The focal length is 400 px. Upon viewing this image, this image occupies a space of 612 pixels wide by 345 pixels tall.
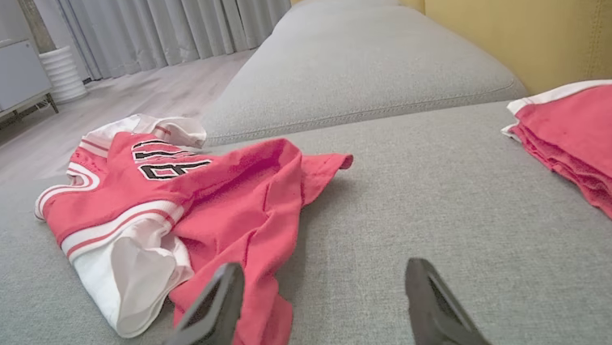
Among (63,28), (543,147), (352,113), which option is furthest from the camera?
(63,28)

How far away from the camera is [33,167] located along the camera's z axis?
191.1cm

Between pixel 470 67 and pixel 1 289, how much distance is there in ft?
2.187

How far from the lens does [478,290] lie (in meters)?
0.191

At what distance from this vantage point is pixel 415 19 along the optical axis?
3.707 feet

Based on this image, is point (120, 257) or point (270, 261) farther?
point (120, 257)

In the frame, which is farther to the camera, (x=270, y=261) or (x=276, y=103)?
(x=276, y=103)

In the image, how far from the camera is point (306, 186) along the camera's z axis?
0.893 ft

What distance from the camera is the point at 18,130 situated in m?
2.692

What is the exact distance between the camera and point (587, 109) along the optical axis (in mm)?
288

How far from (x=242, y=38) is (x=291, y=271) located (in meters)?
3.799

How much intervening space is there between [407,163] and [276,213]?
138 mm

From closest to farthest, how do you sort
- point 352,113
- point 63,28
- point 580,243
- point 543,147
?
point 580,243 → point 543,147 → point 352,113 → point 63,28

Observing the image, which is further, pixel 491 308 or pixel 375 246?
pixel 375 246

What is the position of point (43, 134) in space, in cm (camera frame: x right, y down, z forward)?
(-157.2, -22.5, 247.8)

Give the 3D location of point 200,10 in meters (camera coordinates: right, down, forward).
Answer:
(-0.895, -1.364, 3.698)

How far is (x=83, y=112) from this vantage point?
108.64 inches

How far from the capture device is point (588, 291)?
17.8 centimetres

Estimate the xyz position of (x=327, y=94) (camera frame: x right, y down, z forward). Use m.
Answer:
(0.035, -0.122, 0.666)

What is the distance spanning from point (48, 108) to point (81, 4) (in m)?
1.106

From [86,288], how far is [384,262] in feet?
0.599

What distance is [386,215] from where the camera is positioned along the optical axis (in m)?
0.257

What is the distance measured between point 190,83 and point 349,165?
9.386ft
